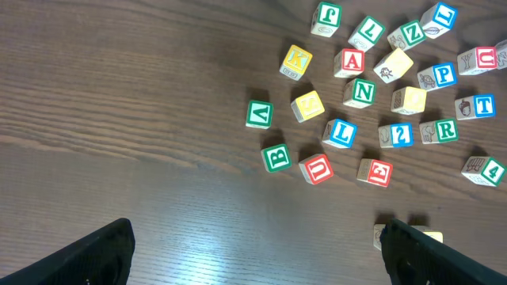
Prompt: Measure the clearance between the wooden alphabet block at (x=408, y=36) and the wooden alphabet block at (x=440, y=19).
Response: 1.7 cm

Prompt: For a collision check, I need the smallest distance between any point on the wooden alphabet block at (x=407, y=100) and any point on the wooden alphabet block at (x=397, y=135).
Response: 1.6 cm

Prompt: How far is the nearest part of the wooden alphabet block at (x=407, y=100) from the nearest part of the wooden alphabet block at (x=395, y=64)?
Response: 1.3 cm

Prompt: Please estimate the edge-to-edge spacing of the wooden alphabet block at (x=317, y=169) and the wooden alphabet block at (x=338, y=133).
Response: 1.8 cm

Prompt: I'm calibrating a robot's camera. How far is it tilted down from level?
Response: 85 deg

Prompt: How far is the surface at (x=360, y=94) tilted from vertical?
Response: 89 deg

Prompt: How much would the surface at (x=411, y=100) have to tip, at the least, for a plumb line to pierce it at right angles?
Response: 1 deg

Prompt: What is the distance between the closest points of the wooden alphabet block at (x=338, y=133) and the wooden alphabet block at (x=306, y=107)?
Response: 1.7 cm

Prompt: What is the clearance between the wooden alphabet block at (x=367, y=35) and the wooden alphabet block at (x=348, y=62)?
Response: 1.6 cm

